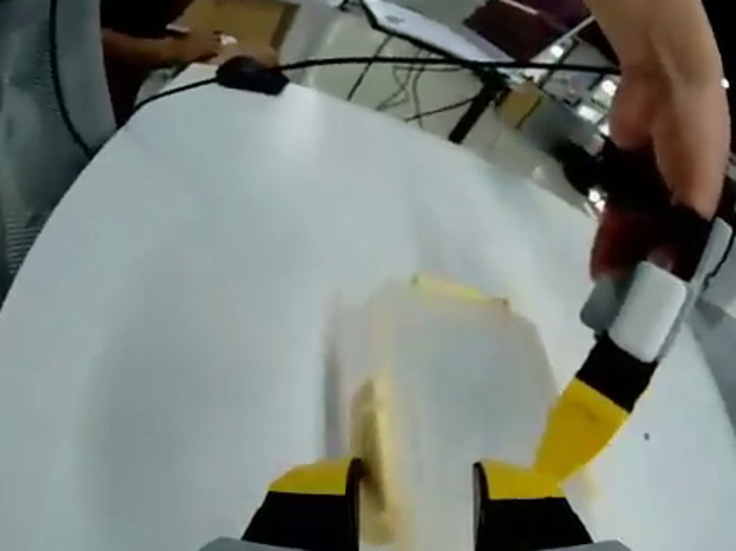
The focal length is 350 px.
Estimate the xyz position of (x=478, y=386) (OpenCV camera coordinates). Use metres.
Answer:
(0.080, 0.080, 0.240)

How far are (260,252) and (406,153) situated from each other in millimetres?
277

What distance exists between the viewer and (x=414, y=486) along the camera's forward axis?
6.81 inches

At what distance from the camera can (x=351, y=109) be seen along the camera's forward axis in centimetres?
47.3

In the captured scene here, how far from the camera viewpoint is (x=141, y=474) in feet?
0.403

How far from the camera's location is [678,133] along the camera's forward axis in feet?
0.312

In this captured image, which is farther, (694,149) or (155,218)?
(155,218)

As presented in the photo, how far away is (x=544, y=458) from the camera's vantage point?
0.371ft

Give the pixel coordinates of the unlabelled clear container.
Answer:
(440, 456)

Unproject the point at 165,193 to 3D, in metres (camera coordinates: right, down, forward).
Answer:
(-0.159, -0.066, 0.239)

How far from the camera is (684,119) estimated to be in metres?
0.091

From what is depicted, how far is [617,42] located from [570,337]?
0.305 m

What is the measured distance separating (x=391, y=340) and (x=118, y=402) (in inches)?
6.90

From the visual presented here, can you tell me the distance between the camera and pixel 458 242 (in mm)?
353

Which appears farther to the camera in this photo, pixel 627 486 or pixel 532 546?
pixel 627 486

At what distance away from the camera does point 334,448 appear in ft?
0.569

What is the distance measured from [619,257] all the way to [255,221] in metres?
0.240

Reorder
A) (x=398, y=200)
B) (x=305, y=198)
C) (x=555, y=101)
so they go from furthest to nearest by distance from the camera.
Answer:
(x=555, y=101) → (x=398, y=200) → (x=305, y=198)
